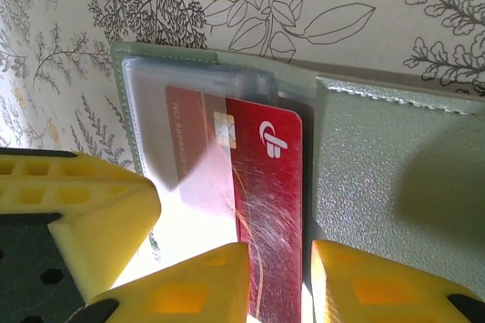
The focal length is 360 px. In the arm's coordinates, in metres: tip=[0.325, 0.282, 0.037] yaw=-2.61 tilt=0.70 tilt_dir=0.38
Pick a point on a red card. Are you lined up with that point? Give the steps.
Red card: pixel (269, 177)
Spot straight below the gripper: (313, 229)
Gap right in the image ~ -0.013 m
Gap up in the image ~ 0.015 m
Image right, in the arm's axes = (cos(yaw), sin(yaw)) = (cos(-2.61), sin(-2.61)) = (-0.862, -0.507)
Image up, in the arm's axes = (-sin(yaw), cos(yaw)) = (0.507, -0.862)
Move = gap right * image right + gap up * image up = -0.013 * (-0.862, -0.507) + 0.015 * (0.507, -0.862) = (0.019, -0.006) m
Target = tip + move = (0.325, 0.282) + (0.019, -0.006) = (0.344, 0.276) m
Distance to move = sqrt(0.019**2 + (-0.006)**2) = 0.01992 m
Lined up (within 0.02 m)? 0.01992 < 0.02, so yes
